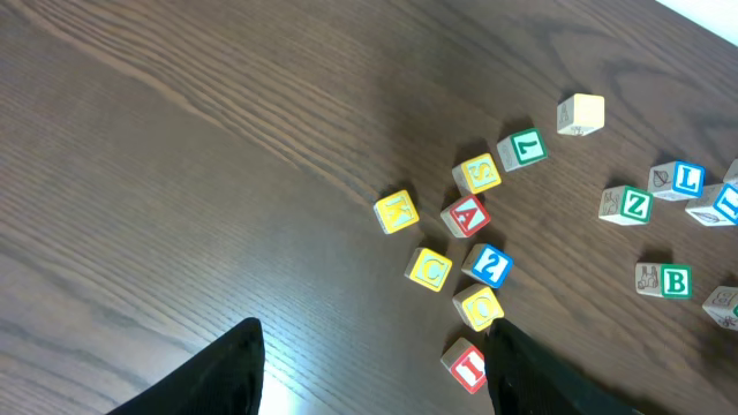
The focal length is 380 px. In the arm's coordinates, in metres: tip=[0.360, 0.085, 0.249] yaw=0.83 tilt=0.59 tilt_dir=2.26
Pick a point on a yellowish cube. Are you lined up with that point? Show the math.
Yellowish cube: at (429, 266)
Spot straight below the gripper: (343, 278)
Gap right in the image ≈ 0.075 m
Gap up in the image ≈ 0.012 m
Image right, in the arm's axes = (cos(yaw), sin(yaw)) = (cos(0.83), sin(0.83)) = (0.675, 0.738)
Image up, in the arm's axes = (-sin(yaw), cos(yaw)) = (-0.738, 0.675)
Move = gap right * image right + gap up * image up = 0.075 * (0.675, 0.738) + 0.012 * (-0.738, 0.675) = (0.042, 0.063) m
New position = tip + move = (0.360, 0.085) + (0.042, 0.063) = (0.402, 0.148) m
Distance to move = sqrt(0.042^2 + 0.063^2) = 0.076 m
Lined up (within 0.02 m)? 0.076 >= 0.02, so no
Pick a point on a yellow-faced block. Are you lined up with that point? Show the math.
Yellow-faced block: at (396, 211)
Spot straight below the gripper: (343, 278)
Gap right in the image ≈ 0.044 m
Gap up in the image ≈ 0.060 m
Image right, in the arm's axes = (cos(yaw), sin(yaw)) = (cos(0.83), sin(0.83)) = (0.675, 0.738)
Image up, in the arm's axes = (-sin(yaw), cos(yaw)) = (-0.738, 0.675)
Move = gap right * image right + gap up * image up = 0.044 * (0.675, 0.738) + 0.060 * (-0.738, 0.675) = (-0.015, 0.073) m
New position = tip + move = (0.360, 0.085) + (-0.015, 0.073) = (0.345, 0.158) m
Distance to move = sqrt((-0.015)^2 + 0.073^2) = 0.075 m
Lined up (within 0.02 m)? 0.075 >= 0.02, so no
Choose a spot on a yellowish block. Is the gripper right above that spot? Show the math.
Yellowish block: at (580, 113)
Spot straight below the gripper: (343, 278)
Gap right in the image ≈ 0.219 m
Gap up in the image ≈ 0.156 m
Image right, in the arm's axes = (cos(yaw), sin(yaw)) = (cos(0.83), sin(0.83)) = (0.675, 0.738)
Image up, in the arm's axes = (-sin(yaw), cos(yaw)) = (-0.738, 0.675)
Move = gap right * image right + gap up * image up = 0.219 * (0.675, 0.738) + 0.156 * (-0.738, 0.675) = (0.033, 0.267) m
New position = tip + move = (0.360, 0.085) + (0.033, 0.267) = (0.393, 0.352) m
Distance to move = sqrt(0.033^2 + 0.267^2) = 0.269 m
Lined up (within 0.02 m)? 0.269 >= 0.02, so no
